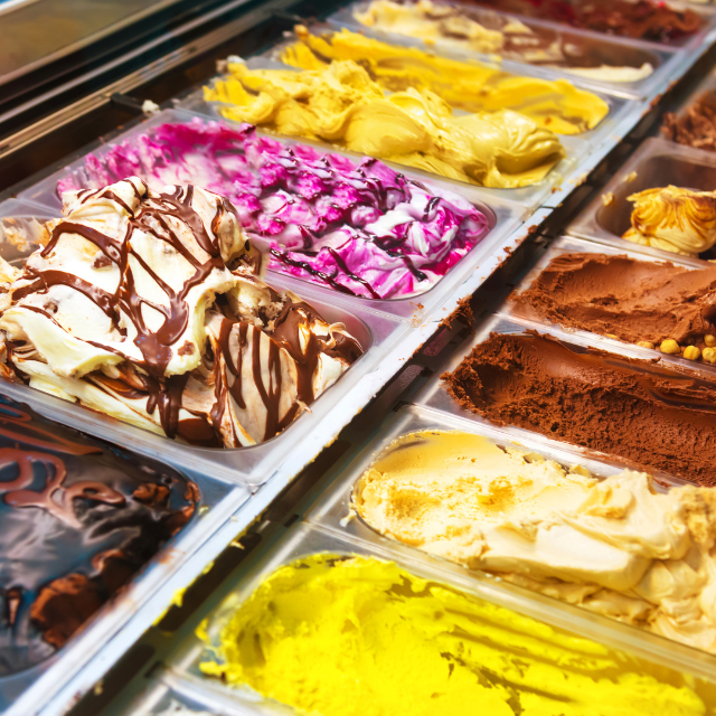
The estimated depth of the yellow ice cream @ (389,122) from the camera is 827 mm.
